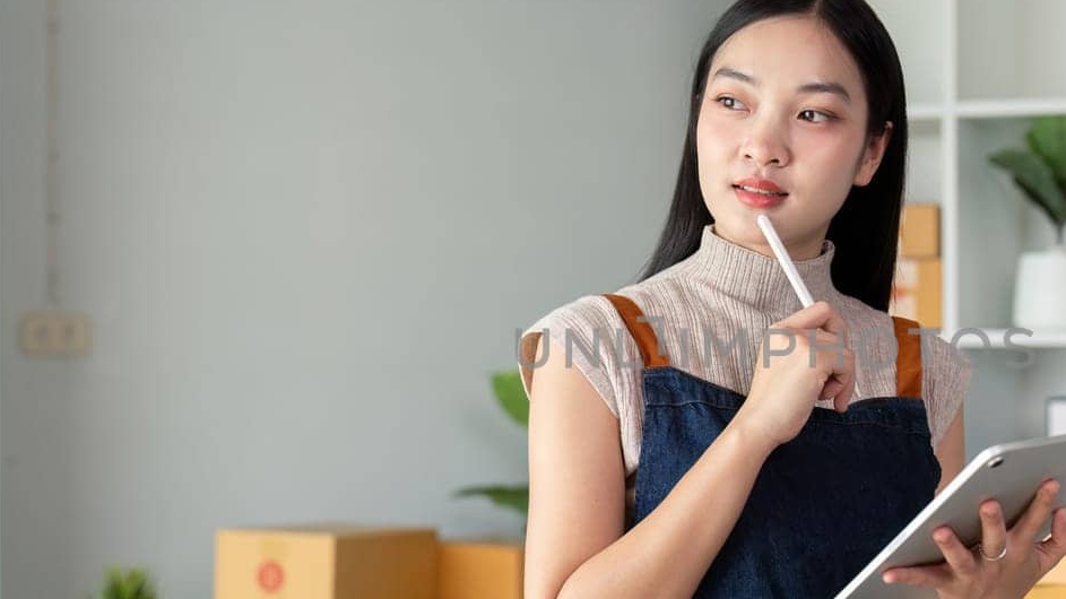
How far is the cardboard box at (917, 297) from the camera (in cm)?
393.6
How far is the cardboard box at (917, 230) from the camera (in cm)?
392.6
